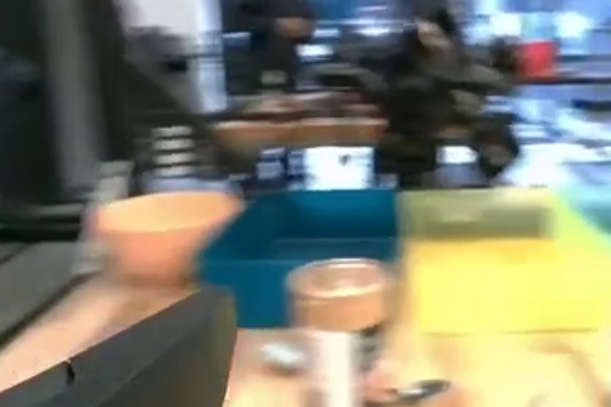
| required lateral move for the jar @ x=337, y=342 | left |
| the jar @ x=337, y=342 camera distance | 34.4 cm |
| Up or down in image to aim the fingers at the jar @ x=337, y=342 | down |
